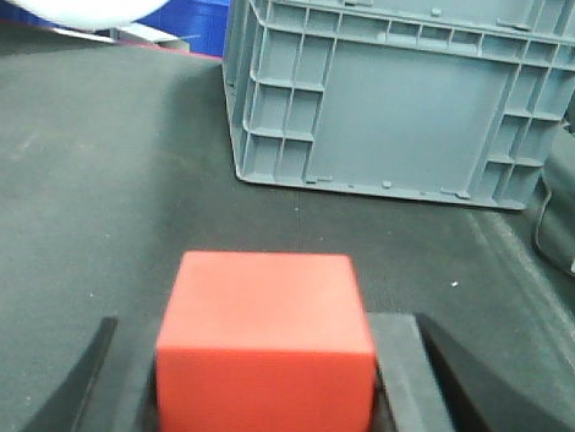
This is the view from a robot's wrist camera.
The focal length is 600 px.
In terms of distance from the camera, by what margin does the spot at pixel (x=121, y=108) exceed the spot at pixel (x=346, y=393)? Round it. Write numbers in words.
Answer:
Eighty-three centimetres.
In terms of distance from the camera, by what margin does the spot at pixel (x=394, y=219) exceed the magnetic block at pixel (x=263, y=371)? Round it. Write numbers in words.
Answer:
Sixty-six centimetres.
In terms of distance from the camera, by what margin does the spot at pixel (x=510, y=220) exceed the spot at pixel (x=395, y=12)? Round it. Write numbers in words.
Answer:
Twelve centimetres.
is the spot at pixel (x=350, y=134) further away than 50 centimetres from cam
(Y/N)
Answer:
Y.
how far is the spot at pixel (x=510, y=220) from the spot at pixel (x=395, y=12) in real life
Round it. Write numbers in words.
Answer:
Thirty-one centimetres.
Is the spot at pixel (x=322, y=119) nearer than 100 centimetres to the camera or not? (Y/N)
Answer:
Y.
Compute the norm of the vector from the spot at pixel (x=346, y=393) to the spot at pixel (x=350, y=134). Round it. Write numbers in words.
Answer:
Sixty-eight centimetres.
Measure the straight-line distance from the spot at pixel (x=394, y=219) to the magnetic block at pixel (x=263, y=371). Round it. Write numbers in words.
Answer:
Sixty-seven centimetres.
